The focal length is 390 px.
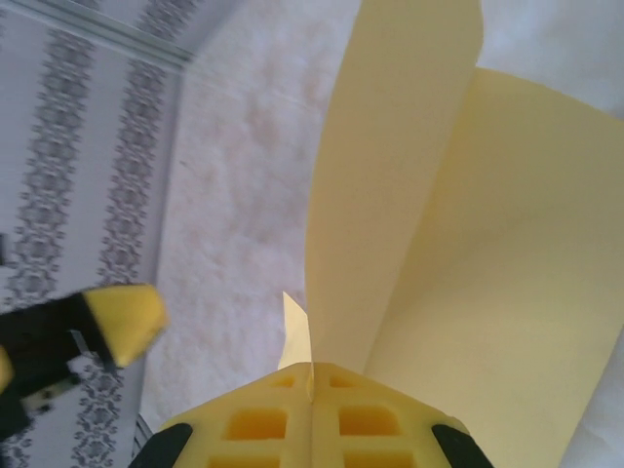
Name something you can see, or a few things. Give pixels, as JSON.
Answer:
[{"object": "sheet", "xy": [468, 244]}]

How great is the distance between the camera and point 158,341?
67.7 centimetres

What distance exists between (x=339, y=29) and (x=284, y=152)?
0.434 ft

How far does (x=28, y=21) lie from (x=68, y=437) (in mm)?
716

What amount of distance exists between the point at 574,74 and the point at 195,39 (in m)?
0.717

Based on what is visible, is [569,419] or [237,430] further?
[569,419]

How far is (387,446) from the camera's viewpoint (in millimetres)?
58

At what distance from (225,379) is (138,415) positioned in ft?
1.225

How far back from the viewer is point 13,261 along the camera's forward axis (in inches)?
24.81

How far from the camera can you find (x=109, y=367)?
254 mm

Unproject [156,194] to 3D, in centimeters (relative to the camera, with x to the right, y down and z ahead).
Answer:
(-31.0, -8.7, 76.0)

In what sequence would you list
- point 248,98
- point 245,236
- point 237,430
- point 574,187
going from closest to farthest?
point 237,430
point 574,187
point 245,236
point 248,98

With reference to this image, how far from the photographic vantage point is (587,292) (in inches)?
6.68

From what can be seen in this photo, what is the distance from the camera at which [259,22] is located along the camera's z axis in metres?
0.527

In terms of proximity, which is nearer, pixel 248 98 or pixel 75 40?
pixel 248 98

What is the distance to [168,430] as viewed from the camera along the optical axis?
0.204ft

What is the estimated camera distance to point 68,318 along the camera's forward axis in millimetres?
259

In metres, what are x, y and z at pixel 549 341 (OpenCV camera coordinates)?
(0.109, 0.048, 0.174)
